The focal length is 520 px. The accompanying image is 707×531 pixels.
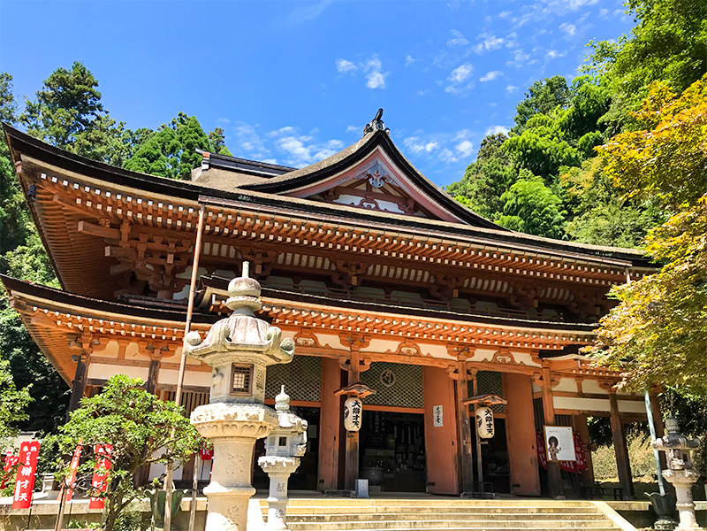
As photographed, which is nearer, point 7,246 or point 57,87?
point 7,246

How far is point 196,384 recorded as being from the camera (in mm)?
10977

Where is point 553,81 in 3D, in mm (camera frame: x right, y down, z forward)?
(17178, -15737, 44906)

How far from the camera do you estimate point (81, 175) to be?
10.3 m

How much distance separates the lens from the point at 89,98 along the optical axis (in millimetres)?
50562

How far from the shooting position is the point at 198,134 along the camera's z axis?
134 ft

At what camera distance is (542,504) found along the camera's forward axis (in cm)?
1119

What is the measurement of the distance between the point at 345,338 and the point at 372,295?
2108 mm

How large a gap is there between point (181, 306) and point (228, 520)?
7273 millimetres

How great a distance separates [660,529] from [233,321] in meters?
11.6

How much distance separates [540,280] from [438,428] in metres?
5.11

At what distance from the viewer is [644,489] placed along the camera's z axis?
70.2 feet

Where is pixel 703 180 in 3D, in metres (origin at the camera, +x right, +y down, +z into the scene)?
(6.68, -1.61, 10.00)

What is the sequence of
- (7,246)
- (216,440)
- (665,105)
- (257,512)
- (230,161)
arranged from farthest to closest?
(7,246) > (230,161) > (665,105) > (257,512) > (216,440)

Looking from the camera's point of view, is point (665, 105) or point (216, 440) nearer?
point (216, 440)

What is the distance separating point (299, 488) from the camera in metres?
13.8

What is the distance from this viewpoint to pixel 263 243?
1255 centimetres

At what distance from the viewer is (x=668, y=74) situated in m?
15.4

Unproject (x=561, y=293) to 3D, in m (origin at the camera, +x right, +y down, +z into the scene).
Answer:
(6.24, 0.83, 15.70)

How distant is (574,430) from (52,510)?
43.9 ft

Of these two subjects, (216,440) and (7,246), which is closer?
(216,440)

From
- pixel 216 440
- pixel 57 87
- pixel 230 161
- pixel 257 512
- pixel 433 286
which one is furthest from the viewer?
pixel 57 87

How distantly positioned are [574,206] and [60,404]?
29.7 m
